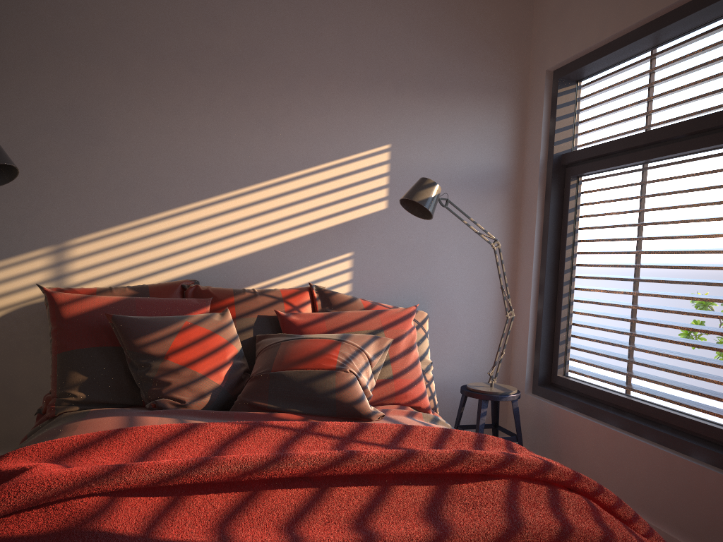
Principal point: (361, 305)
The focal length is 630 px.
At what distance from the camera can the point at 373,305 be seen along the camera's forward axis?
3.44 m

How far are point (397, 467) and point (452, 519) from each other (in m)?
0.19

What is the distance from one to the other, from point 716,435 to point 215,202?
2.67 metres

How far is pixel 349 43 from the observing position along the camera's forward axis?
3569 millimetres

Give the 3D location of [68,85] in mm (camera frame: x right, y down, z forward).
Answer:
(-1501, -1131, 3207)

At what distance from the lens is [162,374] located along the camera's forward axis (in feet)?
8.47

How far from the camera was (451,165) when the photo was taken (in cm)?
379

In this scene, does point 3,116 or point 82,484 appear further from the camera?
point 3,116

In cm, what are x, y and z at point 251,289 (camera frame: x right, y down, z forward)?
(-58, -8, 331)

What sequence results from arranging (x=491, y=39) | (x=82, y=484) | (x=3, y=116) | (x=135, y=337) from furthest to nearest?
(x=491, y=39)
(x=3, y=116)
(x=135, y=337)
(x=82, y=484)

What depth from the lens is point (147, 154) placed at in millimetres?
3331

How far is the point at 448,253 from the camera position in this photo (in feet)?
12.6

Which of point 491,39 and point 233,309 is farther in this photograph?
point 491,39

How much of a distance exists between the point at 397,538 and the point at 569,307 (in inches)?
100

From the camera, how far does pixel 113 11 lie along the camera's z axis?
324 centimetres

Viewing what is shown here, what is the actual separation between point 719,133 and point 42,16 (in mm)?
3240

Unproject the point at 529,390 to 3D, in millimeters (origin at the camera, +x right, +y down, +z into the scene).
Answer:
(1028, 523, 3834)

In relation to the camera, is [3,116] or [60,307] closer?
[60,307]

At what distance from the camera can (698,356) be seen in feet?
9.04

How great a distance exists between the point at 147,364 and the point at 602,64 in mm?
2796

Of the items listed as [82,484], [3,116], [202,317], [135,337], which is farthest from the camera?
[3,116]

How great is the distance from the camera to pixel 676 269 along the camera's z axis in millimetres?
2893

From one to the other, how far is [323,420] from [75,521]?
122 cm
